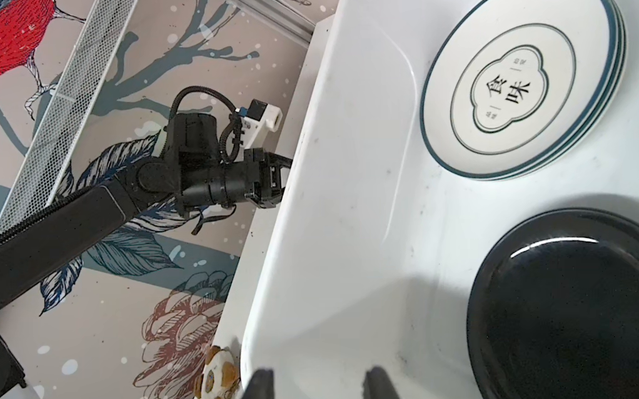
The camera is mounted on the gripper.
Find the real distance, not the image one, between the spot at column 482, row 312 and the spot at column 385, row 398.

around 265 millimetres

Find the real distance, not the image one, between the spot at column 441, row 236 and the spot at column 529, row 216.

around 102 millimetres

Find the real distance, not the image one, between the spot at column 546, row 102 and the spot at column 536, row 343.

around 169 millimetres

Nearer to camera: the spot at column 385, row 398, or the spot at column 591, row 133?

the spot at column 385, row 398

